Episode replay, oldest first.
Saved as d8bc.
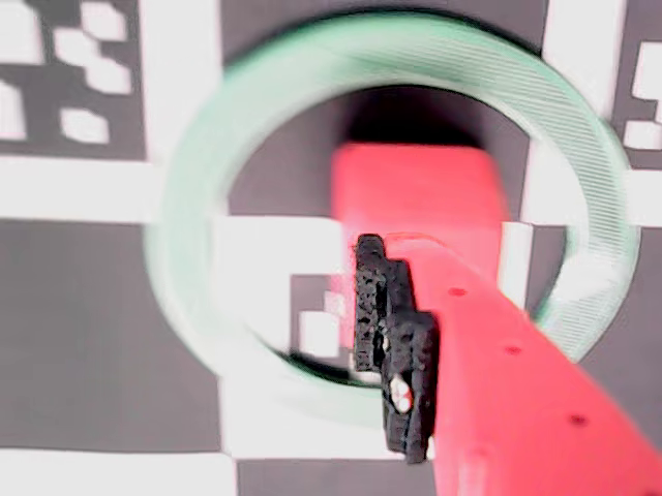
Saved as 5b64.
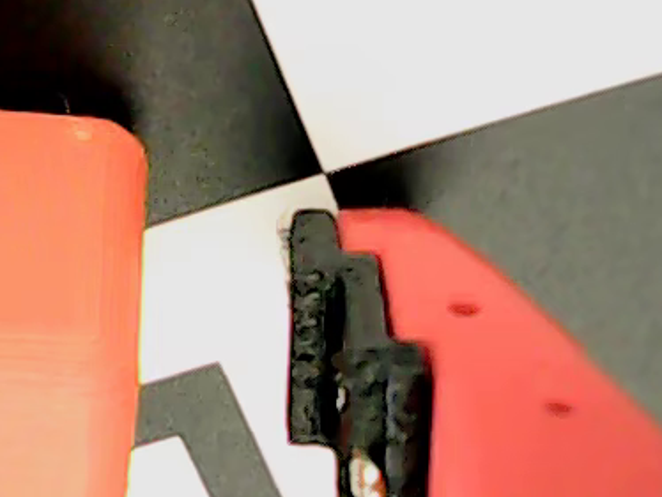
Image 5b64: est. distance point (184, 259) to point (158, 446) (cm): 2.9
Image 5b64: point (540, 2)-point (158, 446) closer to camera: point (540, 2)
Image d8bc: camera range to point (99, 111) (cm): 14.0
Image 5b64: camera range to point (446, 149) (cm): 13.3
